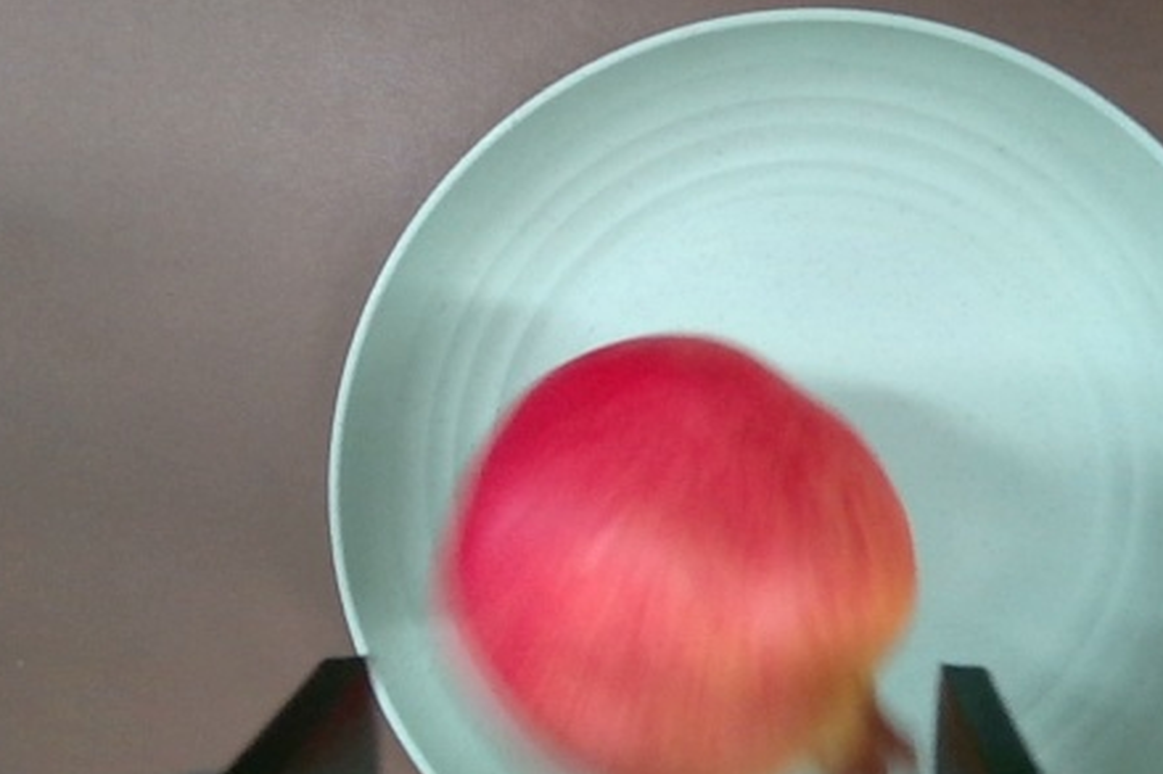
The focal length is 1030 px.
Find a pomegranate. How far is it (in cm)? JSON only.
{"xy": [685, 571], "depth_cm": 19.6}
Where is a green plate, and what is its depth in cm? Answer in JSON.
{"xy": [1095, 320], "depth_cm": 25.9}
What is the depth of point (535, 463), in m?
0.210
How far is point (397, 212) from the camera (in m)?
0.274
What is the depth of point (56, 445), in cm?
28.1
